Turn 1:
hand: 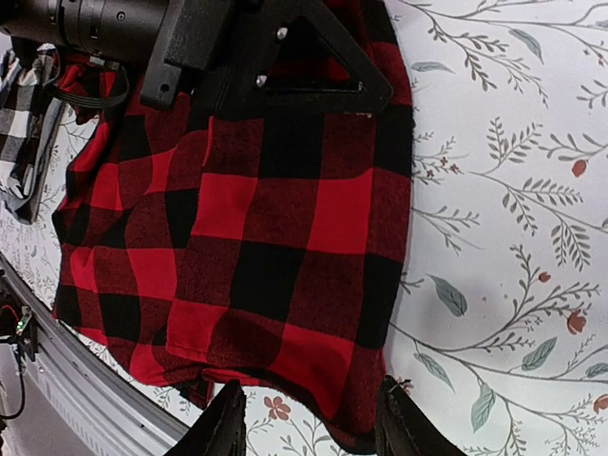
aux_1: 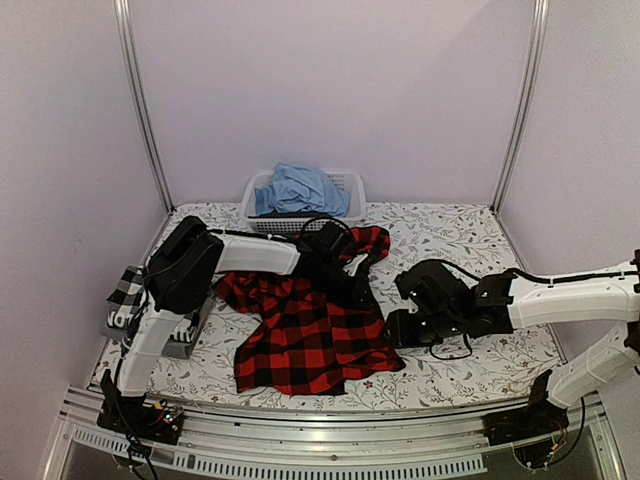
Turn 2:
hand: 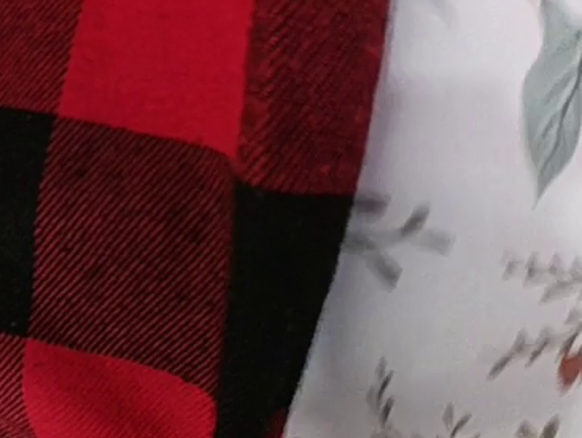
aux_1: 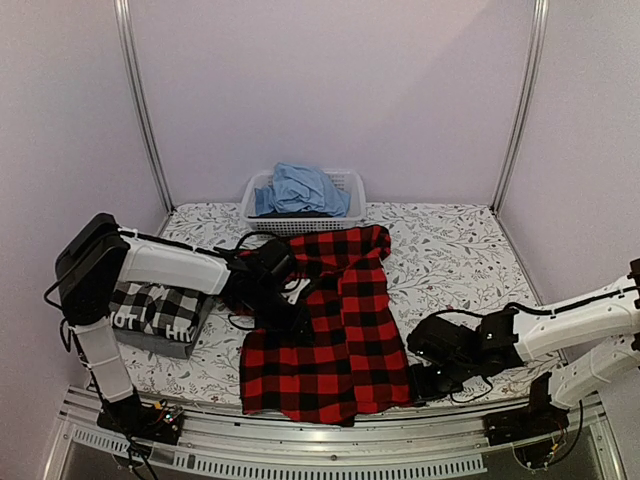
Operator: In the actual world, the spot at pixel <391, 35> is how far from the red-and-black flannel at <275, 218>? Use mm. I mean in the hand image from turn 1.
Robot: 125 mm
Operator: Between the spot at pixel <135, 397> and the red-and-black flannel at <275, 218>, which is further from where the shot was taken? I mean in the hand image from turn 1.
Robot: The spot at pixel <135, 397>
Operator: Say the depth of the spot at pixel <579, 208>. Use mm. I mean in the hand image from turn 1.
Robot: 124 mm
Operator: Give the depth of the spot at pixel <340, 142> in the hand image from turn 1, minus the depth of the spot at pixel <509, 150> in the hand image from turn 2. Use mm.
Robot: 89 mm
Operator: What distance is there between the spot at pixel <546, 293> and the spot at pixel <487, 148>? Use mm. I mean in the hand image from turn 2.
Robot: 27 mm
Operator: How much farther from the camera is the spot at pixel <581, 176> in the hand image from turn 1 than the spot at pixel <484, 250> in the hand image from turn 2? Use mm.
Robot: 39 mm
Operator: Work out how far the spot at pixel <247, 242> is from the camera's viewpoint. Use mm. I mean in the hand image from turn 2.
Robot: 76 mm
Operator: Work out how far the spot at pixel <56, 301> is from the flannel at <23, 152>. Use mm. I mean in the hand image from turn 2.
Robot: 25 mm
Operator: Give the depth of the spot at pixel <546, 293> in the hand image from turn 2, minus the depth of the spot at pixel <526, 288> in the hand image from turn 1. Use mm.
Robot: -49 mm
